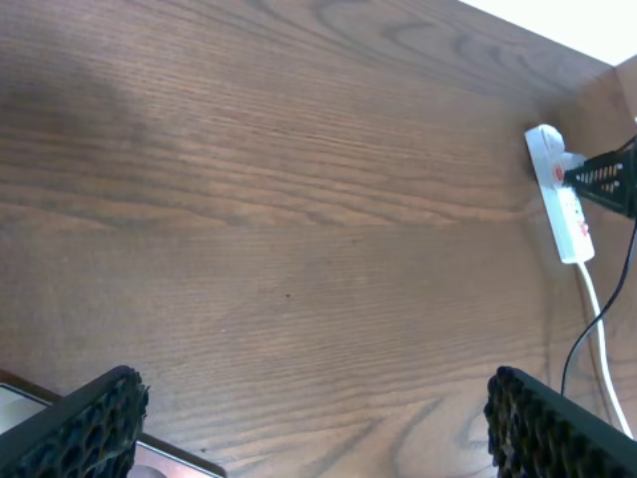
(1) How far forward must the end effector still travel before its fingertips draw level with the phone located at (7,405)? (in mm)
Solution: 105 mm or so.
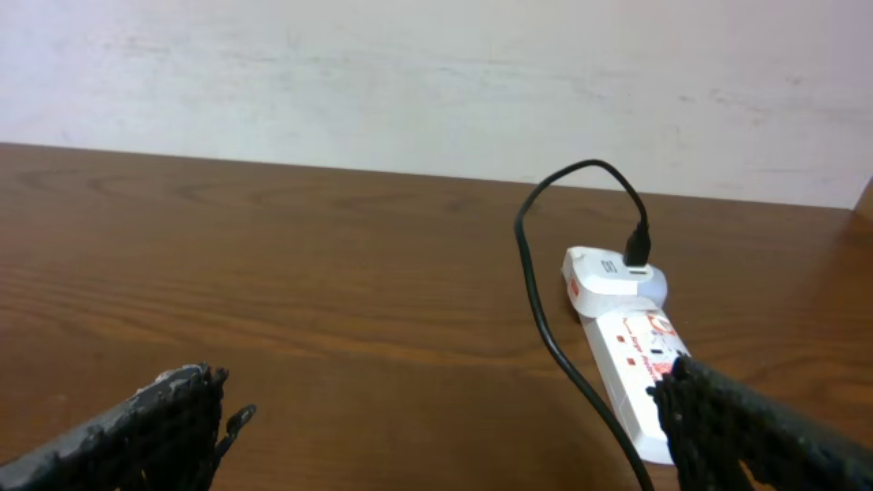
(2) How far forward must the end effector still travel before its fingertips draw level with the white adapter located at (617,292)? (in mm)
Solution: 213 mm or so.
